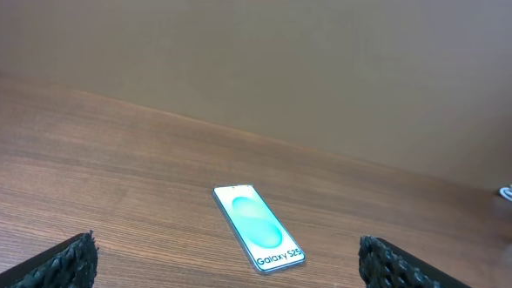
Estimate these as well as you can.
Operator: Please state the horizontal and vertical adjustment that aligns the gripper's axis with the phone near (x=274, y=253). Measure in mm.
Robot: right: 48 mm / down: 182 mm
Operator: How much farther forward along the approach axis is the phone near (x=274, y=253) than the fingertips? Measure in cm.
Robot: 17.3 cm
